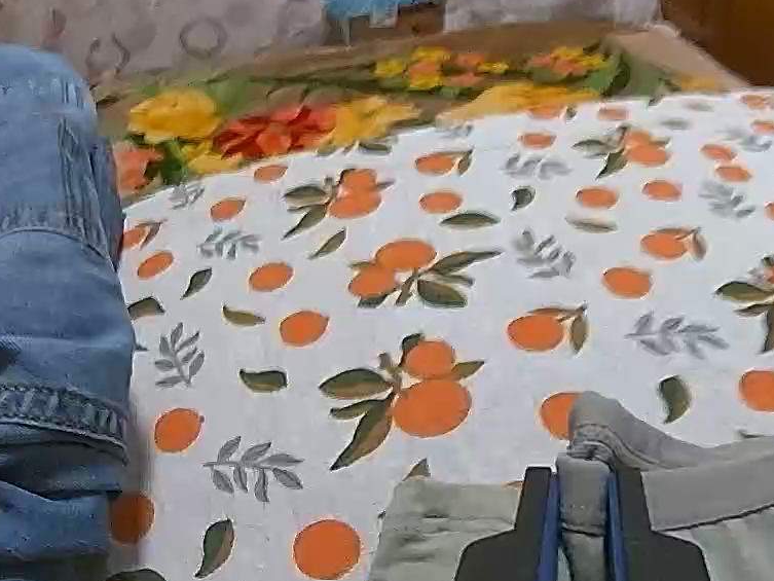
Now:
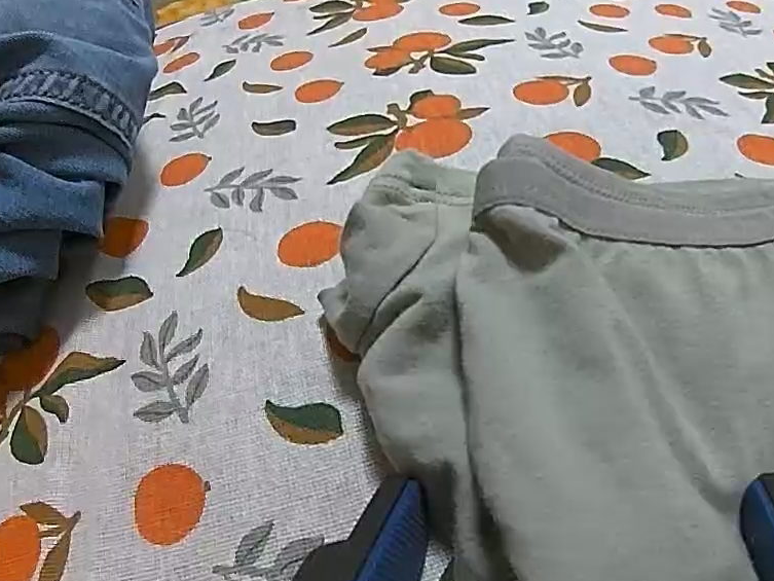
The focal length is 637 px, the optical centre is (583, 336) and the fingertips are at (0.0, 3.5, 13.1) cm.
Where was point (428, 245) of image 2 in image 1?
out of view
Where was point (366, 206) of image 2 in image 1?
[384, 551]
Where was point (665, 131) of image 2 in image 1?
[666, 379]
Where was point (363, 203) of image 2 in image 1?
[380, 545]
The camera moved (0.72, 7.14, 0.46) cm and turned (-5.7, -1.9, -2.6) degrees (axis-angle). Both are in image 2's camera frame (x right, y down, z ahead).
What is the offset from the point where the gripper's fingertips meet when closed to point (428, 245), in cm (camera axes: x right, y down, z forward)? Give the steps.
Same point in image 1: out of view, so can't triangulate
Depth ≈ 14.1 cm
Right of the camera = (x - centre x) · depth / focal length = (428 - 583) · 14.1 / 637 = -3.4 cm
Down from the camera = (y - centre y) · depth / focal length = (245 - 336) · 14.1 / 637 = -2.0 cm
From the fingertips = (right, down, depth) - fingertips = (-3.4, -2.0, 14.1) - (0.0, 3.5, 13.1) = (-3.4, -5.5, 1.0) cm
Between the fingers? no
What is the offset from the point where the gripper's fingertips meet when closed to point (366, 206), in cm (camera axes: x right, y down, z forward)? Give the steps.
Same point in image 1: (384, 551)
Lens distortion: too large to triangulate
Depth ≈ 14.6 cm
Right of the camera ≈ -5.3 cm
Down from the camera ≈ -3.2 cm
From the fingertips = (right, down, depth) - fingertips = (-5.3, -3.2, 14.6) - (0.0, 3.5, 13.1) = (-5.3, -6.7, 1.5) cm
Between the fingers? no
